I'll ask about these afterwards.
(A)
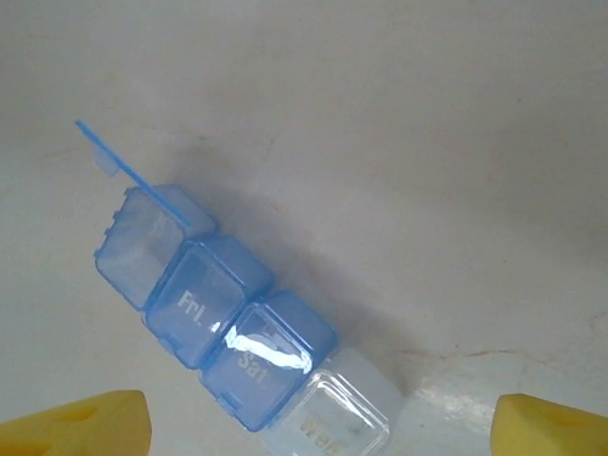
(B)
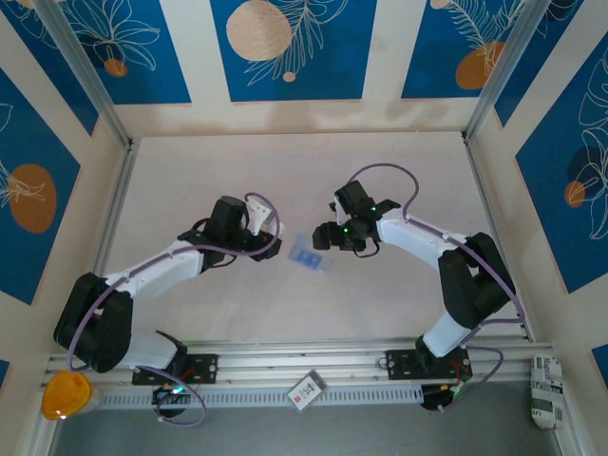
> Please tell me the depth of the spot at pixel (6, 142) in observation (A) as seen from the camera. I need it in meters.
0.214 m from the camera.
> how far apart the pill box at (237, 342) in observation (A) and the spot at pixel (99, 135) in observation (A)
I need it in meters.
It's about 0.102 m.
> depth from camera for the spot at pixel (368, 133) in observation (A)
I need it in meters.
It's about 0.144 m away.
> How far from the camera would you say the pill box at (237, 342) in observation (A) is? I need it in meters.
Estimated at 0.150 m.
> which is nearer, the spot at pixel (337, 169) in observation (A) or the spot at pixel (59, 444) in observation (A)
The spot at pixel (59, 444) in observation (A) is closest.
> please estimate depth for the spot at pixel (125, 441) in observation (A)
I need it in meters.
It's 0.083 m away.
